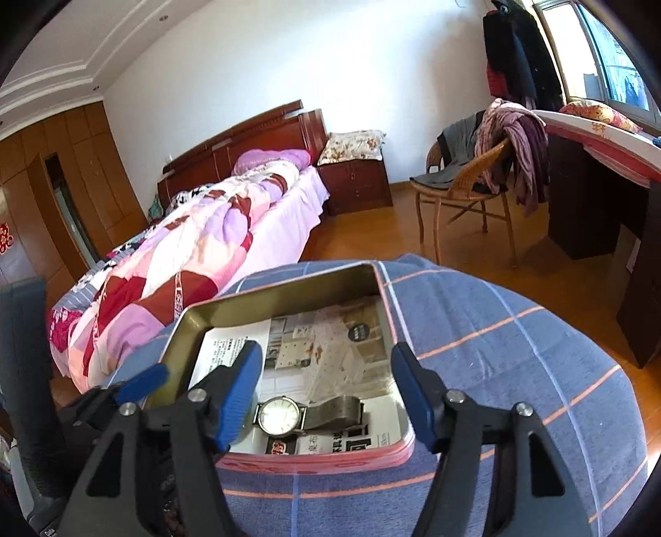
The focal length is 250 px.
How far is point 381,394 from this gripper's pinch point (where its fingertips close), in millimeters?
63

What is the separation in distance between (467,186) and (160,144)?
10.213 feet

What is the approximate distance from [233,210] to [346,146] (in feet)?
4.152

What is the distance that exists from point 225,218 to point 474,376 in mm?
900

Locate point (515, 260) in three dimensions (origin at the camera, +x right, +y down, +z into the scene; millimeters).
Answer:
(941, -105, 970)

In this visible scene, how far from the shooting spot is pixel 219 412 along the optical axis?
69 mm

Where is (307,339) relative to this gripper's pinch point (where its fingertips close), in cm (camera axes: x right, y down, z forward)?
(-1.5, 1.4, 9.2)

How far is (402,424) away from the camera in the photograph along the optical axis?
0.444 ft

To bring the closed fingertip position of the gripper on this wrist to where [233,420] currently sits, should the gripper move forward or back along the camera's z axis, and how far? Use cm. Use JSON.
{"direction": "back", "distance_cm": 5.4}

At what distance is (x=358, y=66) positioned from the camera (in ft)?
5.095

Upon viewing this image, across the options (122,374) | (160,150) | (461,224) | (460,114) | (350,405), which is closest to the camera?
(350,405)

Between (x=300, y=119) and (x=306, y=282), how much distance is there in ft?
6.892

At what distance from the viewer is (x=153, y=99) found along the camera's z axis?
1856 mm

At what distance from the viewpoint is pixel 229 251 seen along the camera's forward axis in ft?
2.510

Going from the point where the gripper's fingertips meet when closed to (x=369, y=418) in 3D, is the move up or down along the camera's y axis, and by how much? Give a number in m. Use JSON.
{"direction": "down", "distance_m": 0.053}

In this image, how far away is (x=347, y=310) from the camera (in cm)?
23.1

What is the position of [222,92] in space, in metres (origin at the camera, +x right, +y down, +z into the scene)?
(-0.984, -1.861, 1.830)

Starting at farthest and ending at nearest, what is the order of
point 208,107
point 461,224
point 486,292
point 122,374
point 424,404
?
1. point 208,107
2. point 461,224
3. point 122,374
4. point 486,292
5. point 424,404

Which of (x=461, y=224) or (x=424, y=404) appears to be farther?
(x=461, y=224)

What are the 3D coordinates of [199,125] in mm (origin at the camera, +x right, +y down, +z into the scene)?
(-1294, -1645, 2057)

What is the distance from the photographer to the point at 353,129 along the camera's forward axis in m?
1.927

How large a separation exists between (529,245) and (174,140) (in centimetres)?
334.6

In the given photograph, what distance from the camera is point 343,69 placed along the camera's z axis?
1593 mm

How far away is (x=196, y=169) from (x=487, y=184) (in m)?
2.539

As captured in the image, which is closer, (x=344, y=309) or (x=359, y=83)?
(x=344, y=309)

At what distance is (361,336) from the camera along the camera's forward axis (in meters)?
0.204

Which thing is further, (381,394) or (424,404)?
(381,394)
